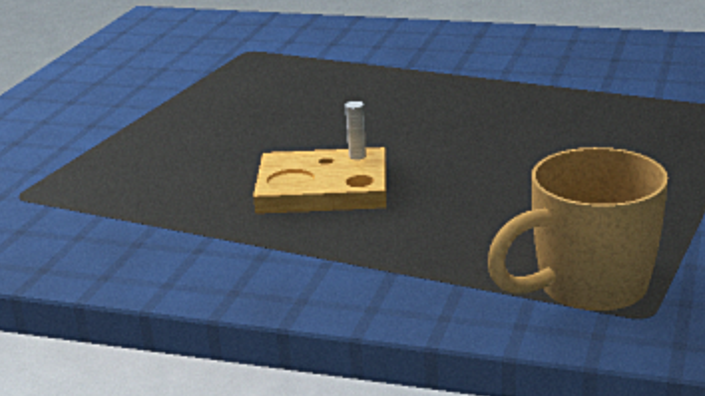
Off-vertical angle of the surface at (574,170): 2°
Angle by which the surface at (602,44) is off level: 0°
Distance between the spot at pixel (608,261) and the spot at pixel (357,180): 23.5 centimetres
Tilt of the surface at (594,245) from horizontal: 86°
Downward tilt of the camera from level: 27°
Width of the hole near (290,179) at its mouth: 3.5 centimetres
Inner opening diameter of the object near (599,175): 7.5 centimetres
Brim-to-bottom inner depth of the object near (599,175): 7.2 centimetres
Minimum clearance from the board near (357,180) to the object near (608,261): 13.7 centimetres
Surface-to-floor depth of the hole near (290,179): 0.3 centimetres
